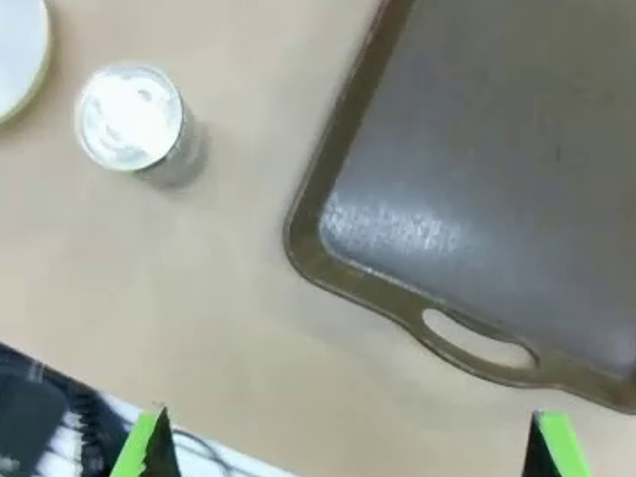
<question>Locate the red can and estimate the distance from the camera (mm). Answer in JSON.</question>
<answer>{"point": null, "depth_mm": null}</answer>
